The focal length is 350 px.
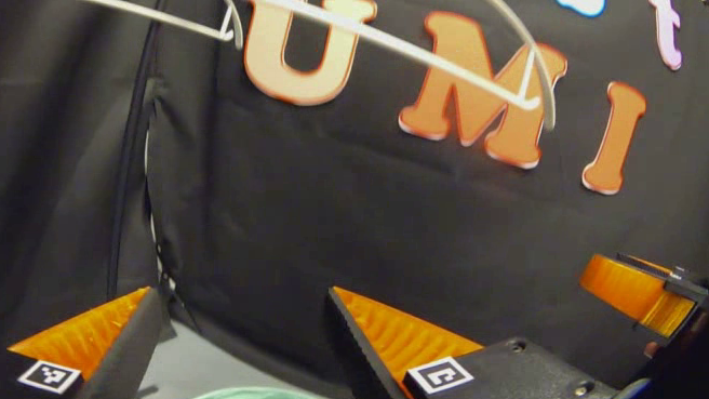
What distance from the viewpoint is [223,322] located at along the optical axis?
38.58 inches

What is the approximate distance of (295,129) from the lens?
2.585 ft

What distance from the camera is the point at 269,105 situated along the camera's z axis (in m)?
0.78

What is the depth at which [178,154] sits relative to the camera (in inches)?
33.82

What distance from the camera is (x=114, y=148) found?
724 millimetres

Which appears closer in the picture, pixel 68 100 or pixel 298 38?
pixel 68 100

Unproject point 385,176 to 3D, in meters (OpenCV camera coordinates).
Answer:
(0.071, -0.056, 0.792)

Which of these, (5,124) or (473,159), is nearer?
(5,124)

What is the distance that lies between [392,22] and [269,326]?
0.97 meters

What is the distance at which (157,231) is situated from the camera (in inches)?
36.24

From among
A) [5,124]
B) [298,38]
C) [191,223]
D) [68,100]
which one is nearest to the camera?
[5,124]

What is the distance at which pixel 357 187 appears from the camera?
2.649 feet

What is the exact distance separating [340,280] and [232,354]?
1.678ft

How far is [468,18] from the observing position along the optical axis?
2.184 ft

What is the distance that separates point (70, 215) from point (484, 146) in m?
0.99

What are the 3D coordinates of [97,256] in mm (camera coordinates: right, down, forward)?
(-683, 222, 760)

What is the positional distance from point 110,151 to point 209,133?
0.27 meters

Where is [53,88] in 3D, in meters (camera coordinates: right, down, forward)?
(-0.592, -0.234, 0.460)

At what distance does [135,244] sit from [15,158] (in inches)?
19.37

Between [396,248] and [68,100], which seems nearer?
[68,100]

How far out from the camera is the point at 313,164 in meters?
0.81

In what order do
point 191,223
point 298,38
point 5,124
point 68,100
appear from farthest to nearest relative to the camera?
point 191,223
point 298,38
point 68,100
point 5,124

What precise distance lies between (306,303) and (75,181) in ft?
2.28
